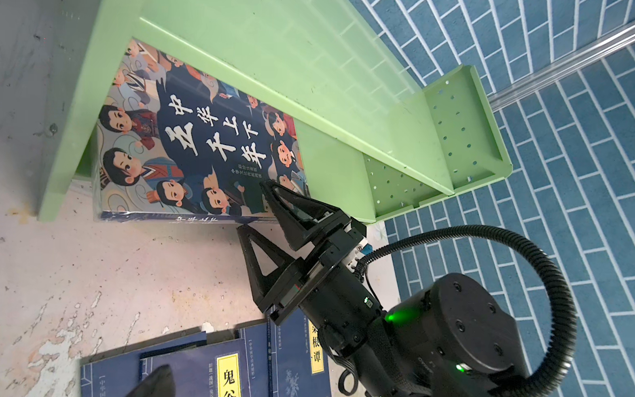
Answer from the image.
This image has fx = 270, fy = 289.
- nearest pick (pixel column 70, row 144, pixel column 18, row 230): Pixel column 70, row 144
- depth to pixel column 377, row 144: 270 mm
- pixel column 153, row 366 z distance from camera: 280 mm
